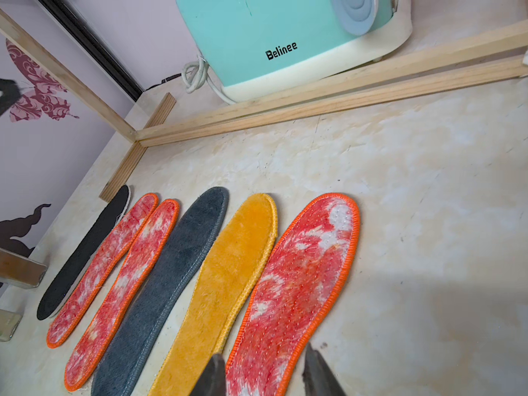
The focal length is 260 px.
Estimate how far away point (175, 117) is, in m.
0.556
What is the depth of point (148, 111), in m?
0.667
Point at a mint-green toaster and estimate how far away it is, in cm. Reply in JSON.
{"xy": [271, 45], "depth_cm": 32.8}
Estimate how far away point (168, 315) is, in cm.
28.4
